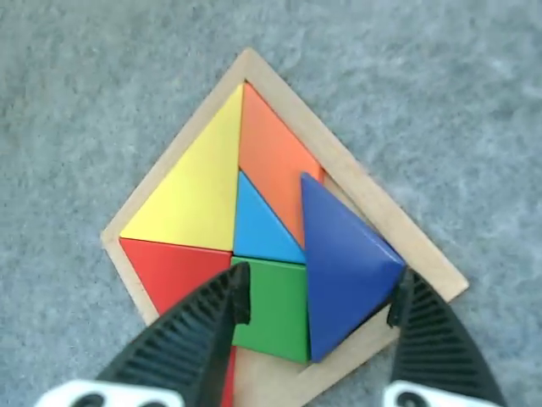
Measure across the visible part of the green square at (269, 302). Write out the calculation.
True span ≈ 3.5 cm
Opposite edges: (269, 260), (270, 353)
Apparent span = √((270 - 269)² + (353 - 260)²) = 93 px
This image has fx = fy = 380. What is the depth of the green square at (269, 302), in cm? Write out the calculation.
Depth = focal length × true span / apparent span = 380 × 3.5 / 93 = 14.3 cm
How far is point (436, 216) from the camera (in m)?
0.123
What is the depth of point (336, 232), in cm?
13.1
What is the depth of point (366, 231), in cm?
12.8
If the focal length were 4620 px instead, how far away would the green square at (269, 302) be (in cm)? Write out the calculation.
Depth = focal length × true span / apparent span = 4620 × 3.5 / 93 = 173.9 cm
